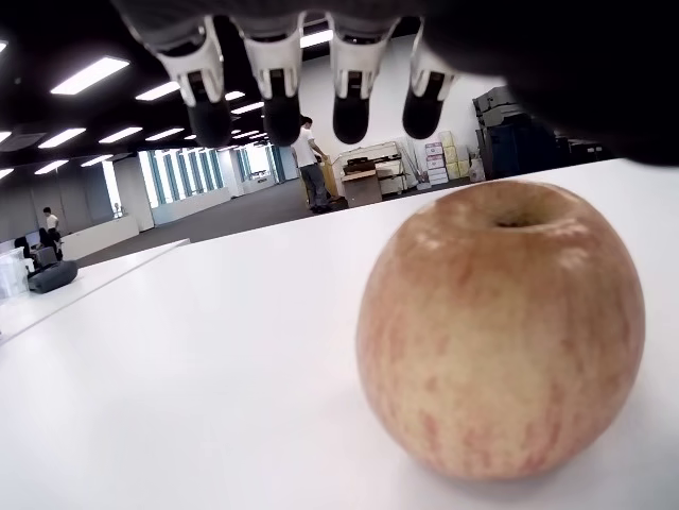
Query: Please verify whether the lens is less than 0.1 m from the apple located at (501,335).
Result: yes
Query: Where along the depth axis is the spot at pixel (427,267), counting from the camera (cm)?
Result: 8.0 cm
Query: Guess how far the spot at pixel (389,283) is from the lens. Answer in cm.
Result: 8.8 cm
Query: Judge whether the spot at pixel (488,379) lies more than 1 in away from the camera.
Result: yes
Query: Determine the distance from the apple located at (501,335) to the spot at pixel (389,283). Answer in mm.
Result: 28 mm
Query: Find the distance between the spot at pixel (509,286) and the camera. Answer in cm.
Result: 6.7 cm
